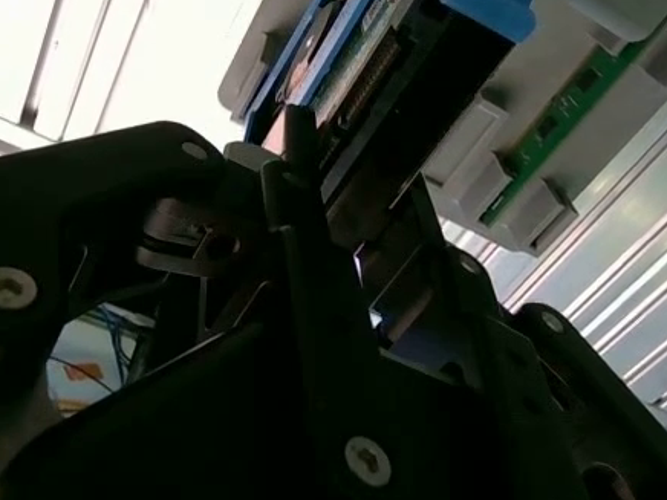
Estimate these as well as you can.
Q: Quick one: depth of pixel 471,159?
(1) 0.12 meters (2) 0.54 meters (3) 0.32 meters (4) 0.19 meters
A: 3
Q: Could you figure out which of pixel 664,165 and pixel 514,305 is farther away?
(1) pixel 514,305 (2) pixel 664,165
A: 1
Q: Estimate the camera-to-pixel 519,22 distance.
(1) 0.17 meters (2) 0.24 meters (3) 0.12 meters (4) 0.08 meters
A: 3
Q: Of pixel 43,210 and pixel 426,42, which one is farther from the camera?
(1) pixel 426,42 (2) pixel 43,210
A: 1
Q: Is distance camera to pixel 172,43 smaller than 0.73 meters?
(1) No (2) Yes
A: 2
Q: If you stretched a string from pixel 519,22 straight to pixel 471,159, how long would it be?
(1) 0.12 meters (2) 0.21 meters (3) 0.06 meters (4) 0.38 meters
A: 2
